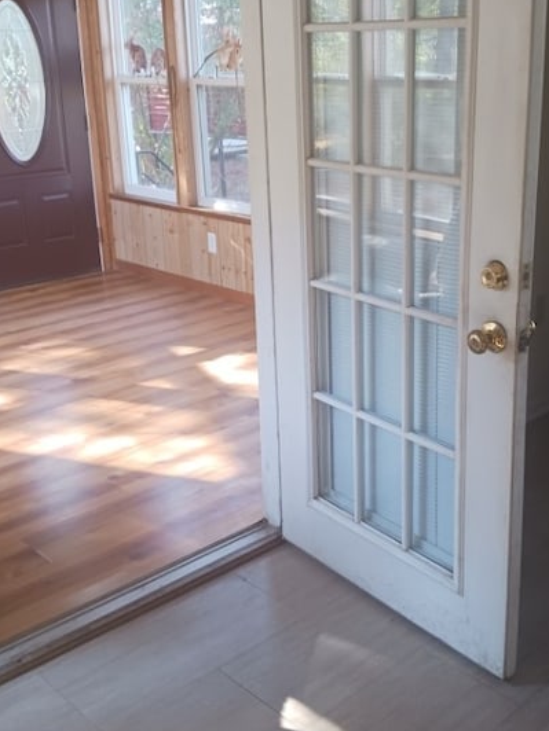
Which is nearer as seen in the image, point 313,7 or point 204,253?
point 313,7

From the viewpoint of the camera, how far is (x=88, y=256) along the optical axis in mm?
6212

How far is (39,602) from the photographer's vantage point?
2.55 m

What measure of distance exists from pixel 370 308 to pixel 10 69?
4247mm

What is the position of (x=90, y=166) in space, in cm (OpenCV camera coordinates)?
(-126, -137, 605)

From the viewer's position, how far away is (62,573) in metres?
2.69

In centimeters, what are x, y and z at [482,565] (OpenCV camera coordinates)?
(48, 46, 204)

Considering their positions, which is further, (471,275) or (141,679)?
(141,679)

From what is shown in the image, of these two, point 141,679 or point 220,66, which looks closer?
point 141,679

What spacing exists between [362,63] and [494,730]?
154 centimetres

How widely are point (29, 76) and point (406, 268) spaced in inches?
173

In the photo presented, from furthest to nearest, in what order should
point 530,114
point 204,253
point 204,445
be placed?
point 204,253
point 204,445
point 530,114

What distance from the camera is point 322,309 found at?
2.36 meters

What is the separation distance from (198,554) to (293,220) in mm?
1054

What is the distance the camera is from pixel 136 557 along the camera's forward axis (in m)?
2.75

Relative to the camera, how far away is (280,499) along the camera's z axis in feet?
8.93

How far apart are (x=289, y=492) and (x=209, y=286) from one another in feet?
10.1

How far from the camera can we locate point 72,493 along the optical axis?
3170mm

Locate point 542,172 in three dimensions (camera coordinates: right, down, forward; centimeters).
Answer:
(99, -72, 317)

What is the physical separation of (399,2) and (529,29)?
38 centimetres

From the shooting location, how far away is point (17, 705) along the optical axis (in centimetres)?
217

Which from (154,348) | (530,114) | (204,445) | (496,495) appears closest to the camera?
(530,114)

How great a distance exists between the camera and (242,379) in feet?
13.6
